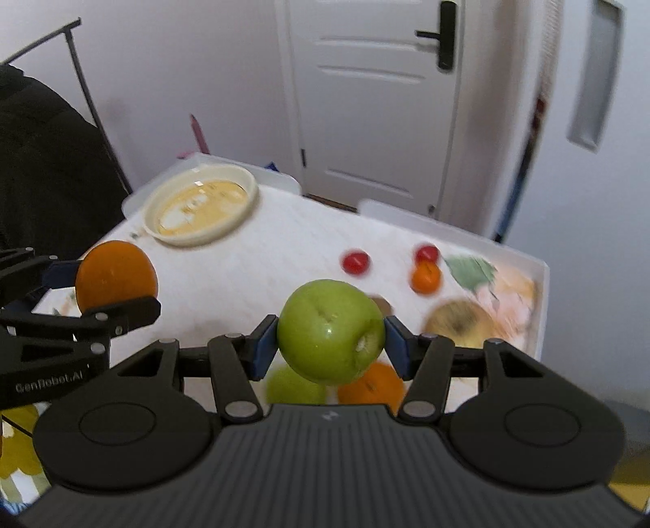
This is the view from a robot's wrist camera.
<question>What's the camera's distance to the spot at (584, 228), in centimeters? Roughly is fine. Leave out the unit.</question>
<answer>31</answer>
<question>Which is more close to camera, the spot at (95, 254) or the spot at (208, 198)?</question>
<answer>spot at (95, 254)</answer>
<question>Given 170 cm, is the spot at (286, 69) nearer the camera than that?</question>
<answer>Yep</answer>
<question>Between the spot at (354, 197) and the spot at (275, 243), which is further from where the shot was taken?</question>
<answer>spot at (354, 197)</answer>
